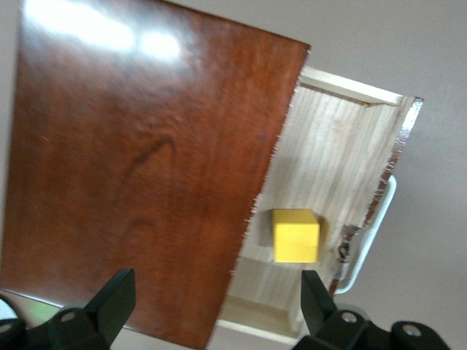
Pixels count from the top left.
**Question:** Give me the width of the block at (295, 226), please. Use millimetres. Format: JSON
**Answer:** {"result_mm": 51}

